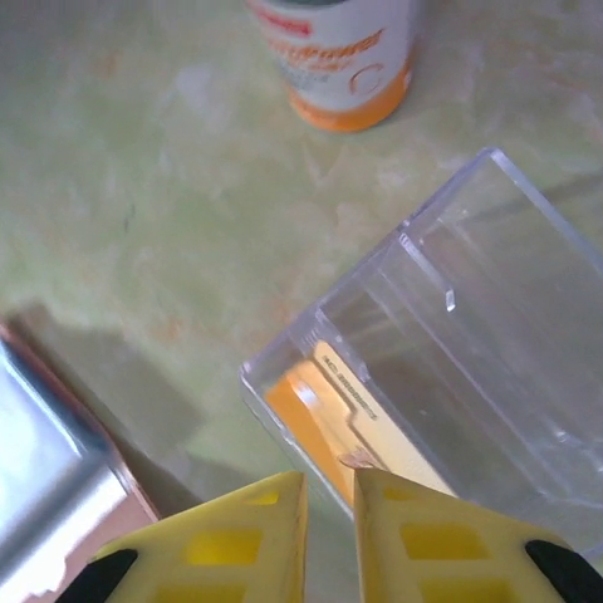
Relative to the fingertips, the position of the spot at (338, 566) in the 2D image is lower.
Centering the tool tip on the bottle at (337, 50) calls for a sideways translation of 0.3 centimetres right.
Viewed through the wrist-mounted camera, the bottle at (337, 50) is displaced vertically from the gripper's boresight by 7.9 centimetres up.
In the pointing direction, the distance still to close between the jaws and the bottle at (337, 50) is 8.7 centimetres.
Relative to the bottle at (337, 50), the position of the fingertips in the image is lower.
